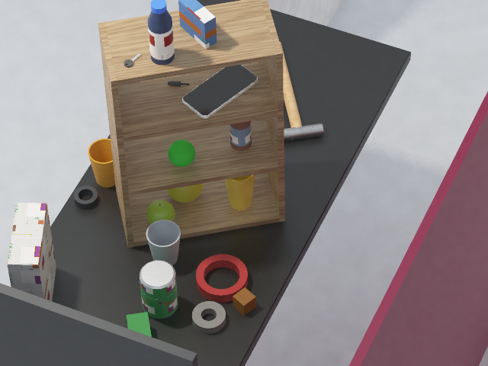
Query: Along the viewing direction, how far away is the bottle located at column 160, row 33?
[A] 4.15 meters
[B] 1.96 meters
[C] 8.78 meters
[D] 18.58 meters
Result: A
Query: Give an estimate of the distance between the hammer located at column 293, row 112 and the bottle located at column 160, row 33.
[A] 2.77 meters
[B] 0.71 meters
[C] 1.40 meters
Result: B
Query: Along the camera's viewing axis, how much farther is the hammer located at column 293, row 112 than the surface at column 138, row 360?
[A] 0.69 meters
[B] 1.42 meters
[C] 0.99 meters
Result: A
